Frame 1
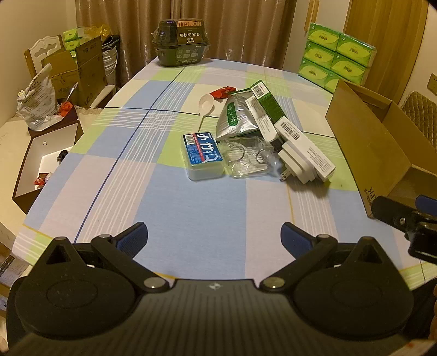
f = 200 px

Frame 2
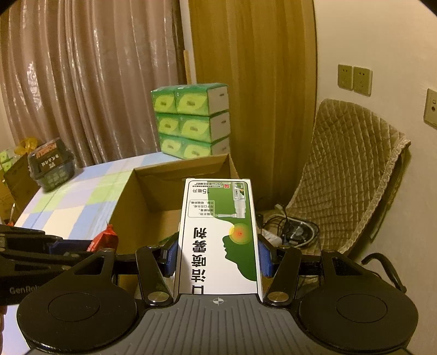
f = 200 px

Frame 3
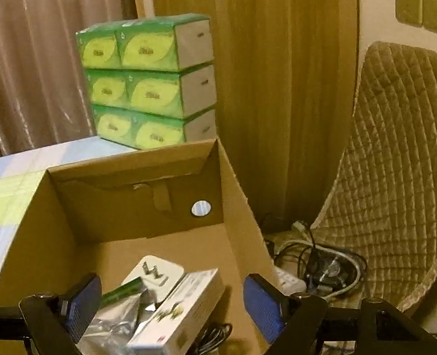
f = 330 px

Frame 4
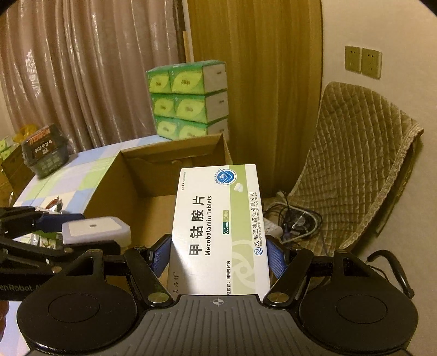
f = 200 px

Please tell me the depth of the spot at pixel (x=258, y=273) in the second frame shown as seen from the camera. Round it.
4 in
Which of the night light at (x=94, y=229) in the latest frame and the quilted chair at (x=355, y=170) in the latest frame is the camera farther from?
the quilted chair
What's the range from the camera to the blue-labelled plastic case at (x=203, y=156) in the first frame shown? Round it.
12 in
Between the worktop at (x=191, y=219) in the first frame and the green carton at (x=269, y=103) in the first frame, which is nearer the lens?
the worktop
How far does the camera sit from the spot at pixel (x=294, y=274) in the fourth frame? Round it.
3 in
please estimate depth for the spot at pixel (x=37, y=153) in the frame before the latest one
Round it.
27 in
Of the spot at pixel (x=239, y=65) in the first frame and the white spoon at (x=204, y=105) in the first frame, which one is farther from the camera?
the spot at pixel (x=239, y=65) in the first frame
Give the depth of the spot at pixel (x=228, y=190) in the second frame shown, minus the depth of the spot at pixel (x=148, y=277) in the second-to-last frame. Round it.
-7 in
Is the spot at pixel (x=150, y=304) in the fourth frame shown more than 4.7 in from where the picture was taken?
no
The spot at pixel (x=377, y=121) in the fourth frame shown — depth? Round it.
16 in
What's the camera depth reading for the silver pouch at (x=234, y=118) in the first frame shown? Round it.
15 in
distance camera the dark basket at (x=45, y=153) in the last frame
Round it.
22 in
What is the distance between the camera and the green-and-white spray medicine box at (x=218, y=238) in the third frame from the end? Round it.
5 in
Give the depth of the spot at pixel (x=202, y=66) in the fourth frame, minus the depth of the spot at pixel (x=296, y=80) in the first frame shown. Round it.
-10 in
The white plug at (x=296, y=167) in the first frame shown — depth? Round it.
11 in
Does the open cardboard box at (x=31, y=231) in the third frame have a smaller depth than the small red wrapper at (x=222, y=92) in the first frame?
yes
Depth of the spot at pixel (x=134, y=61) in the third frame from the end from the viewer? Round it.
47 in
